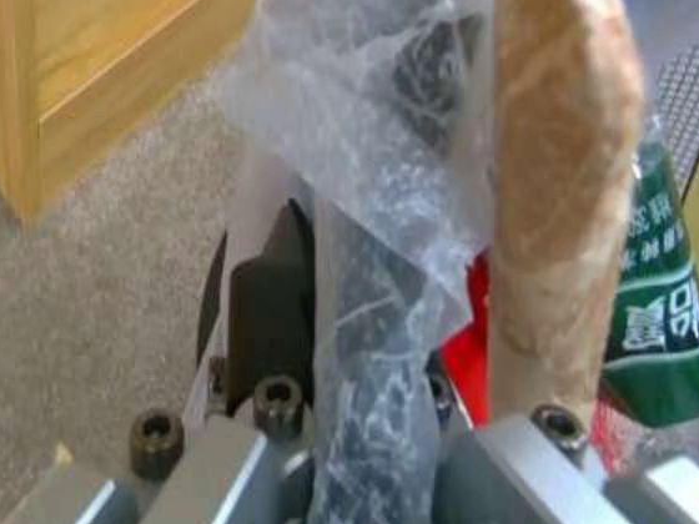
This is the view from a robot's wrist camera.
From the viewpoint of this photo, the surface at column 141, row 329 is 450mm away.
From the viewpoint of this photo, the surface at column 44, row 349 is 414mm away.
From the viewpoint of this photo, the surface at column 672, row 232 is 189mm away.
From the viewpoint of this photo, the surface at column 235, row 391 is 105mm away.
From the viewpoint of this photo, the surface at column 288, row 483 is 96mm away.
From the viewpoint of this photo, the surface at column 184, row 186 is 508mm away.
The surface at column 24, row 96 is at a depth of 346mm.
